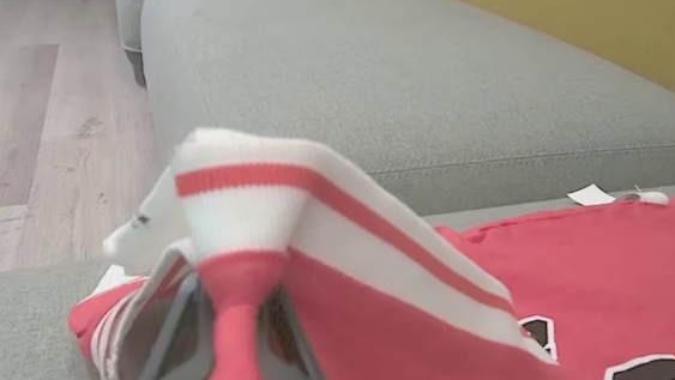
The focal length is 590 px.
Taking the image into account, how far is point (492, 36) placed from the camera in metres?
0.83

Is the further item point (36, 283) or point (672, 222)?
point (672, 222)

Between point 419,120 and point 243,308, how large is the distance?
512 millimetres

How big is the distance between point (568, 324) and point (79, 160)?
1.18m

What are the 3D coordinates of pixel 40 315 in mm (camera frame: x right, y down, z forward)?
(-145, 61, 263)

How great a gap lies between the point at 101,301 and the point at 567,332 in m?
0.20

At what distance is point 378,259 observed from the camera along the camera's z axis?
4.54 inches

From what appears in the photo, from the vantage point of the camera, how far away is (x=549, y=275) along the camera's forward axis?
1.012 ft

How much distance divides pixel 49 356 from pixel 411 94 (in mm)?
464

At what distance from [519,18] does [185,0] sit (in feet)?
1.89

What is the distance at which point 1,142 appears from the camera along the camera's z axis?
1.28 m

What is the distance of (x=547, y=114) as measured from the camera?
24.45 inches

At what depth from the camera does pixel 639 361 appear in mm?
254

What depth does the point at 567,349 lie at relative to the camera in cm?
25.8

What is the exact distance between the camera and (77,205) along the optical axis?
1.06 m

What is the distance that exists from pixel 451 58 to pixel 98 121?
1.01 metres

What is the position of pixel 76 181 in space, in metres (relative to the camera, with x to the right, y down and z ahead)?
(-0.536, -0.021, 1.142)

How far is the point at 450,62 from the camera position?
2.293 ft

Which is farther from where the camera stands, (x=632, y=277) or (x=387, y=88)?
(x=387, y=88)

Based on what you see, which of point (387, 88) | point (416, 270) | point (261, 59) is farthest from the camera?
point (261, 59)

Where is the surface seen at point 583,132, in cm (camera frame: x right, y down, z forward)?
(22.9, -5.3, 61.2)

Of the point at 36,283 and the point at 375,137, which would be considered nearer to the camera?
the point at 36,283

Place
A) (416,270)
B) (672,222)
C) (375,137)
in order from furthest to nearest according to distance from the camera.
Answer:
(375,137)
(672,222)
(416,270)
